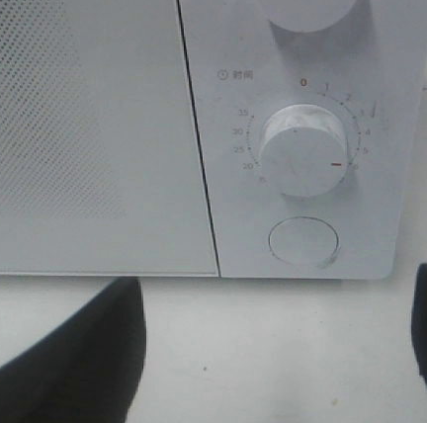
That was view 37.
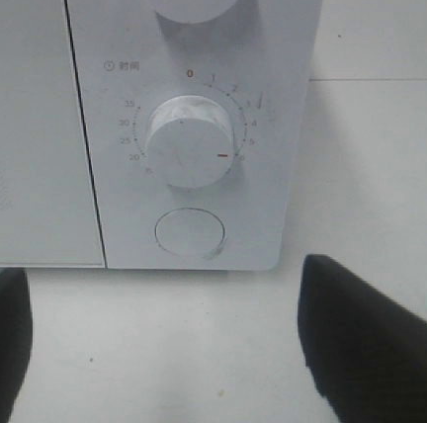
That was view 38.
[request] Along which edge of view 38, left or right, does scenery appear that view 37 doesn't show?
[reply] right
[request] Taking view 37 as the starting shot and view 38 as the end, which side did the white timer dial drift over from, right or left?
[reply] right
